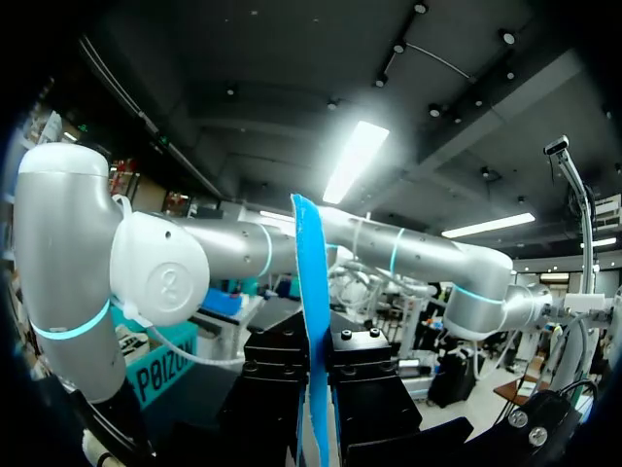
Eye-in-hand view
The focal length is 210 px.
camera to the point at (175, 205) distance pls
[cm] The point at (175, 205) sits about 370.0 centimetres away.
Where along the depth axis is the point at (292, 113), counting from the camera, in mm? It's 2236 millimetres away.
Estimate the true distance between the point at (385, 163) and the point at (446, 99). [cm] My estimate is 141.0 centimetres.
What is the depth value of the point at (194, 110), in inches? I'd say 89.7 inches.
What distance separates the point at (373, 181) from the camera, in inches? About 126.0 inches.
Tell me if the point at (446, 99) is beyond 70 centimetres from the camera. Yes.
